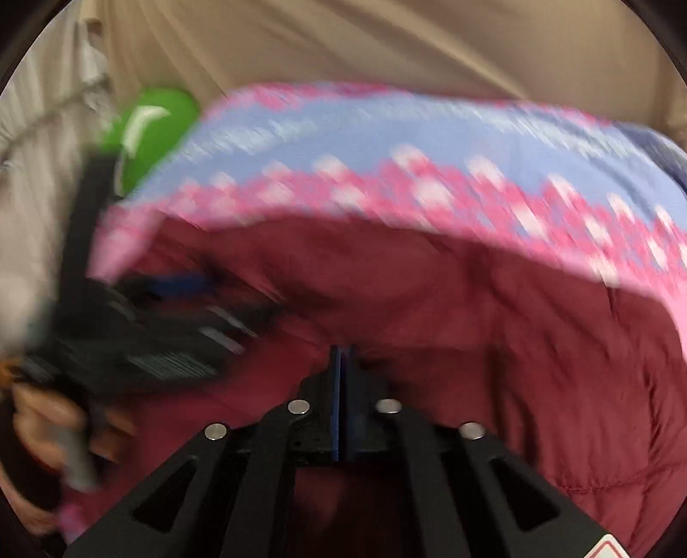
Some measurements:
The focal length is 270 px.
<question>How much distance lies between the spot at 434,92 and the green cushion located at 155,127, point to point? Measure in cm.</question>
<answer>68.7</answer>
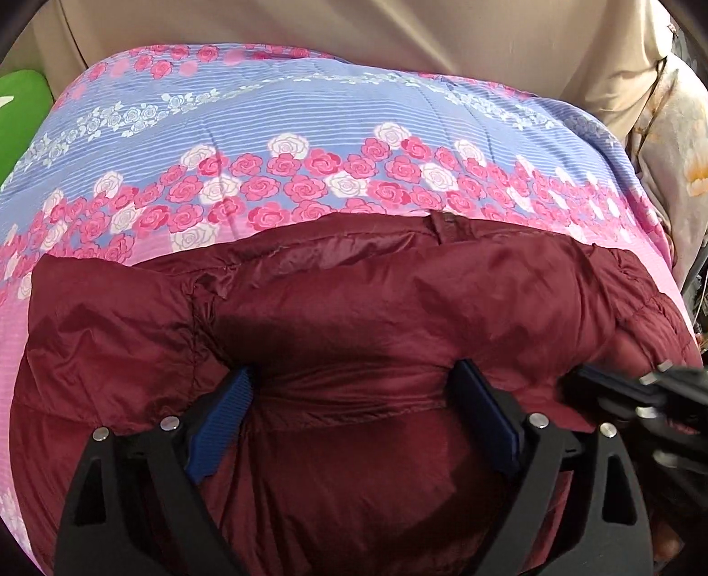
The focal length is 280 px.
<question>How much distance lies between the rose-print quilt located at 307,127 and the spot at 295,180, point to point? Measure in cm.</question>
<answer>7.8</answer>
